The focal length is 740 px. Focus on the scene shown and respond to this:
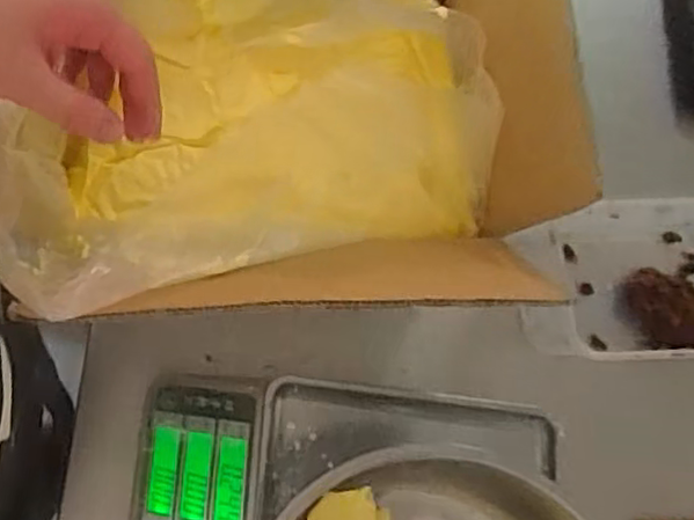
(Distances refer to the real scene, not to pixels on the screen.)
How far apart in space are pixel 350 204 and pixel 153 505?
1.037ft

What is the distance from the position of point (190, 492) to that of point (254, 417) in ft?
0.312

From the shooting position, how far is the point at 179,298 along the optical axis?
48.4cm

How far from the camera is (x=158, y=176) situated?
64.8 cm

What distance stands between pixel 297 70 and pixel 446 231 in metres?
0.196

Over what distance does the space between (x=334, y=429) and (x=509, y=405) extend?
14.5cm

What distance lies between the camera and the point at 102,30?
0.365 m

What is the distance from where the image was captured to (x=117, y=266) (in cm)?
50.1

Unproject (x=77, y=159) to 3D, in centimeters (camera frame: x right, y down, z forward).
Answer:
(-26.4, -9.8, 67.9)

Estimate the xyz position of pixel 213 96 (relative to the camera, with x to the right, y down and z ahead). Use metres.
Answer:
(-0.120, -0.146, 0.638)

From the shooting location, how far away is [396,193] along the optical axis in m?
0.640

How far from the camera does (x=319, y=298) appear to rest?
50.4 centimetres

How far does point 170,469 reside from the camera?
2.170ft

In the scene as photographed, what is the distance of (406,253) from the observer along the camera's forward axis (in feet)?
1.956

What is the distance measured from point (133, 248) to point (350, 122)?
19.2 cm

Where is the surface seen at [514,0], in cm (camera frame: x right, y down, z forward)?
(13.7, -22.2, 64.7)

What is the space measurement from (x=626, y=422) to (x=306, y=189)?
417 millimetres

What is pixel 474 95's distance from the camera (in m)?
0.584
